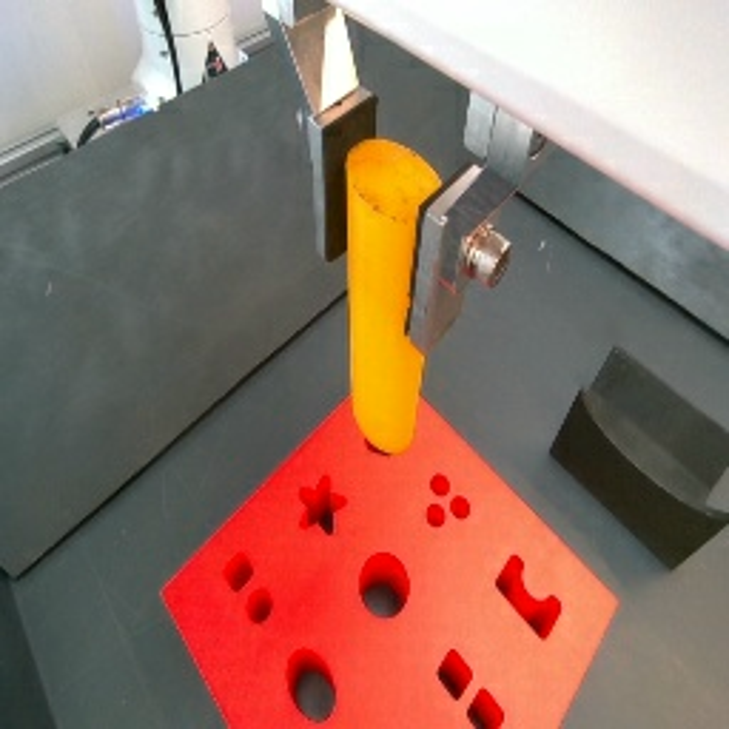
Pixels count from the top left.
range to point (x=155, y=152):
40.6 cm
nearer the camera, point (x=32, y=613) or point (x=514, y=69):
point (x=514, y=69)
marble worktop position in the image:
no marble worktop in this image
